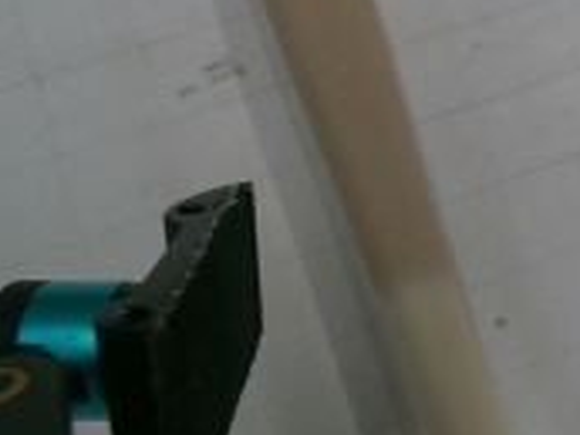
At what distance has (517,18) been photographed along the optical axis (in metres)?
0.168

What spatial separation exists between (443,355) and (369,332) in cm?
1.9

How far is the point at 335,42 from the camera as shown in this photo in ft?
0.506

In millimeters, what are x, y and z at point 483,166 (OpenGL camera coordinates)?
(43, 11, -160)

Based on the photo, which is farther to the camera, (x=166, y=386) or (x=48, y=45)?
(x=48, y=45)

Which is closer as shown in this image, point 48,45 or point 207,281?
point 207,281

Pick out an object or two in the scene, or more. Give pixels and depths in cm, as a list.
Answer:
- spatula handle (362,139): 14.7 cm

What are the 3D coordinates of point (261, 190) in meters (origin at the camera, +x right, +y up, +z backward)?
(-0.006, 0.006, -0.161)

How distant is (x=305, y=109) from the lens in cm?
15.8

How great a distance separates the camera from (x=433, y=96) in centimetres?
16.4

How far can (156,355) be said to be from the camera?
0.073 meters

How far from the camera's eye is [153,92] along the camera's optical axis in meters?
0.168

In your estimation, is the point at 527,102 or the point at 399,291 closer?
the point at 399,291

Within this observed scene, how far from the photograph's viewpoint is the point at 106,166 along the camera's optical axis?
164mm

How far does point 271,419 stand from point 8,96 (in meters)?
0.091

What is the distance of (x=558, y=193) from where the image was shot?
6.20 inches
